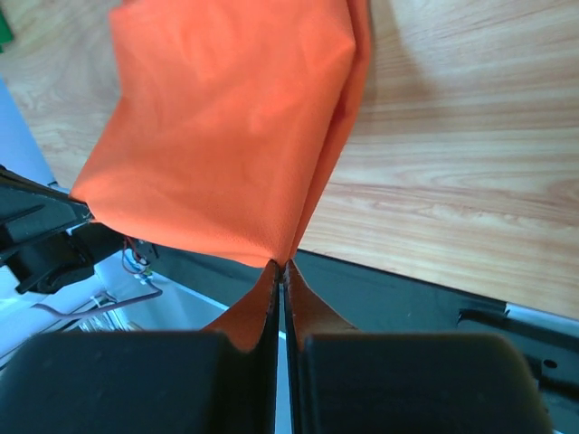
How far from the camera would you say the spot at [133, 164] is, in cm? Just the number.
27.2
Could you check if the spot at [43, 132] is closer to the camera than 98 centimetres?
yes
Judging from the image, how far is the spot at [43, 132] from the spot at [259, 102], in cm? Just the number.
57.3
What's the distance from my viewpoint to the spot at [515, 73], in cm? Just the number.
15.1
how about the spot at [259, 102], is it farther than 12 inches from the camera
no
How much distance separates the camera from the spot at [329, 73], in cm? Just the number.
18.2
